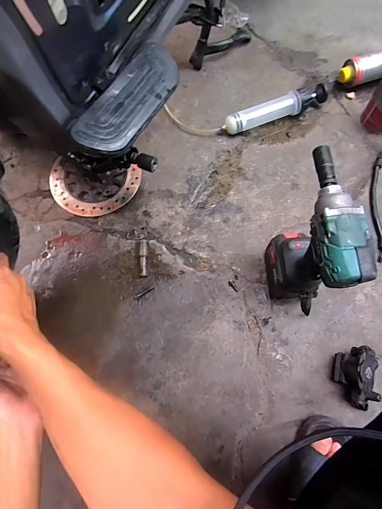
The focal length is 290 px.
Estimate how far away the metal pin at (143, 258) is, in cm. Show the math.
Edge pixels: (143, 239), (143, 277)
Real span ≈ 8.4 cm
Span in the image = 277 − 239 = 38 px
Depth = focal length × real span / span in the image = 290 × 8.4 / 38 = 64.1 cm
